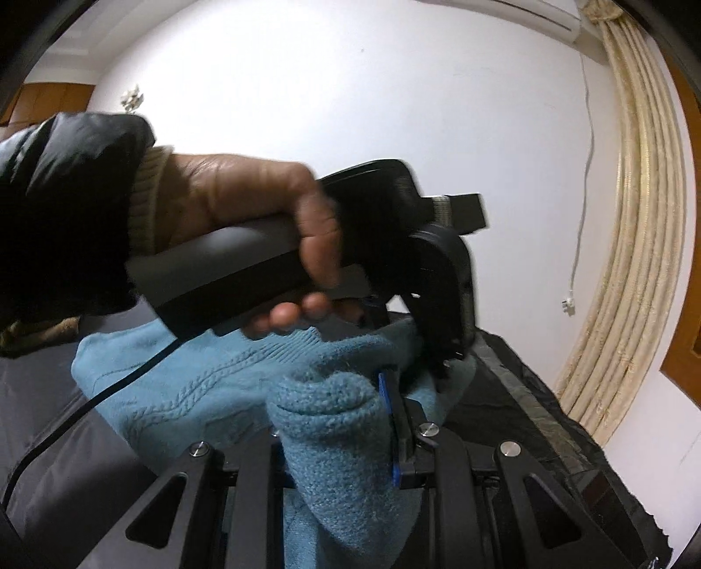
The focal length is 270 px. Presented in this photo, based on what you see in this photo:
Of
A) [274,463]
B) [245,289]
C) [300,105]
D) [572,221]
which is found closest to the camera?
[274,463]

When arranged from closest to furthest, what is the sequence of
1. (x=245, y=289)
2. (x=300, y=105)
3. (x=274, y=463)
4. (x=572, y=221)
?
(x=274, y=463)
(x=245, y=289)
(x=572, y=221)
(x=300, y=105)

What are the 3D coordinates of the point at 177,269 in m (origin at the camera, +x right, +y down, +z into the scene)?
(-0.067, -0.015, 0.087)

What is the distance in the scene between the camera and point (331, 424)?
0.068 m

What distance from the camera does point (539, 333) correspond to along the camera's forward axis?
35.02 inches

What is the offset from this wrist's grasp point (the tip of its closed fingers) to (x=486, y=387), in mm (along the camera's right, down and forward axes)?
(177, 69, 193)

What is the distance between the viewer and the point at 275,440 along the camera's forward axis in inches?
3.02

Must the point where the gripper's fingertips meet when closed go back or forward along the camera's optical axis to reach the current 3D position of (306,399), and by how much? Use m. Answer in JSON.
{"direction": "back", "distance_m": 0.059}

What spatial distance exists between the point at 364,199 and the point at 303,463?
0.113 m

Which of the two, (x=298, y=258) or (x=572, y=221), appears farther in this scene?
(x=572, y=221)

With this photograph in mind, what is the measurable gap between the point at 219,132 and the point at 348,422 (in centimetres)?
149.9

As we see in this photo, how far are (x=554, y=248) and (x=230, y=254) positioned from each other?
108.0 cm

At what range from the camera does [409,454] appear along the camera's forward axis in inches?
2.92

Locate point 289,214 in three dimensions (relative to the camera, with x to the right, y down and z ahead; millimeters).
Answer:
(-28, -41, 111)

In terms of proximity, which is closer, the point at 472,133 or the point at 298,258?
the point at 298,258

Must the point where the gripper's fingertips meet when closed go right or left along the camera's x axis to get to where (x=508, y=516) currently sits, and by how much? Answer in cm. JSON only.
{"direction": "right", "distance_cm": 3.8}

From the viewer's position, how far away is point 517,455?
62 mm

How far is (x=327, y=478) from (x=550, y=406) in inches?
14.20

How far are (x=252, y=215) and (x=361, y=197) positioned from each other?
52 mm

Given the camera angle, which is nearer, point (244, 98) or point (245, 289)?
point (245, 289)

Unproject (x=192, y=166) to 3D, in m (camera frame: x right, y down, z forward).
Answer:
(-0.063, -0.055, 0.081)

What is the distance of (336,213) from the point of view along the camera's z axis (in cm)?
11.8

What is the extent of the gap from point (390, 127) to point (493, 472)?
1086 millimetres

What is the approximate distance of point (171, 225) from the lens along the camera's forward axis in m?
0.084

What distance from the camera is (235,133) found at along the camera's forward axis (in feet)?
3.329

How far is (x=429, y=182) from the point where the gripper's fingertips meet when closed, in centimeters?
93.5

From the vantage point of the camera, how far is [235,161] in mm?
87
